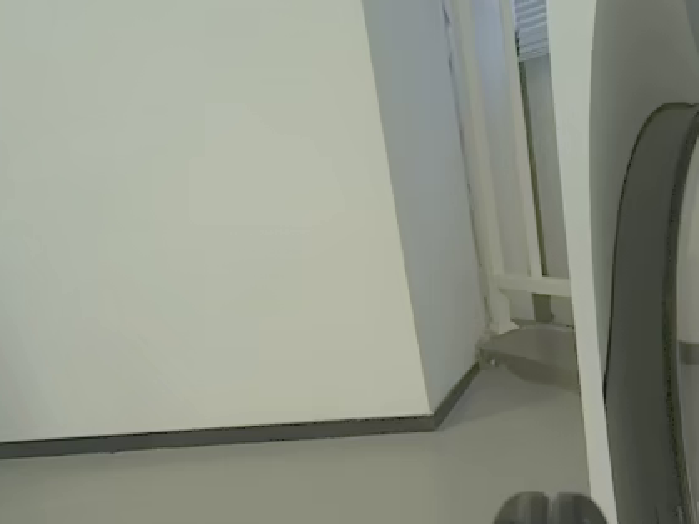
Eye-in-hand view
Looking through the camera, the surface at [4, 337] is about 7 feet away.
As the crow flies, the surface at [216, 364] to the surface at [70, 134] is 2 feet.
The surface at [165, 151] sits 6 feet from the camera.
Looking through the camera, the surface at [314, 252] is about 6 feet away.
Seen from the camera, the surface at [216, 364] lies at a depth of 6 feet.
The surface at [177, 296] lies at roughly 6 feet from the camera.
